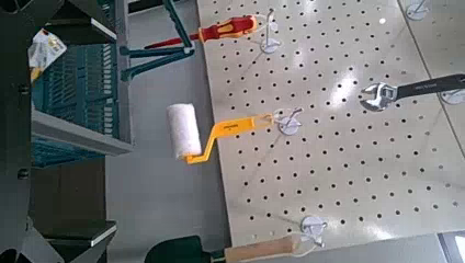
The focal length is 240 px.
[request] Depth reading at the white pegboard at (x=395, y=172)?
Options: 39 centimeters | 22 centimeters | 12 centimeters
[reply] 39 centimeters
